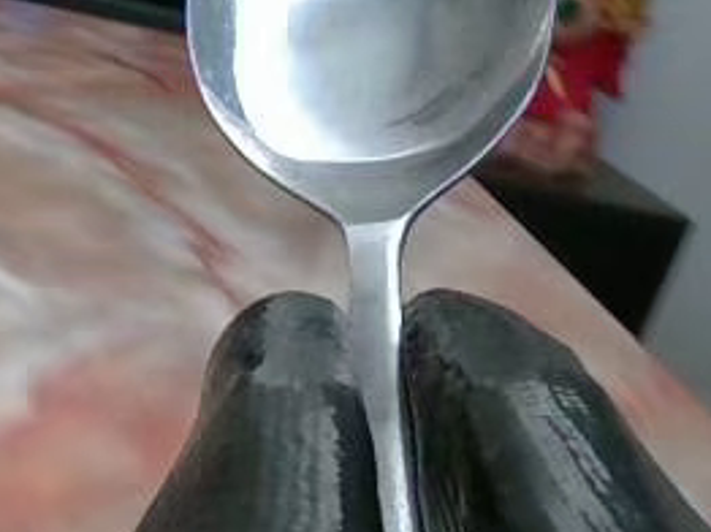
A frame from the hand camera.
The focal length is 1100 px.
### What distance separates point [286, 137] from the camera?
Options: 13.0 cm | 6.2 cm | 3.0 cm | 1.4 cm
13.0 cm

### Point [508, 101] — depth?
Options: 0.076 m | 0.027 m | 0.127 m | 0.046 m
0.127 m

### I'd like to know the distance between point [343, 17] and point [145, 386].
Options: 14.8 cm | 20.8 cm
20.8 cm

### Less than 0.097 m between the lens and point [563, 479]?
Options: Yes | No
Yes

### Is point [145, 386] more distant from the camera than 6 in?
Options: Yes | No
Yes

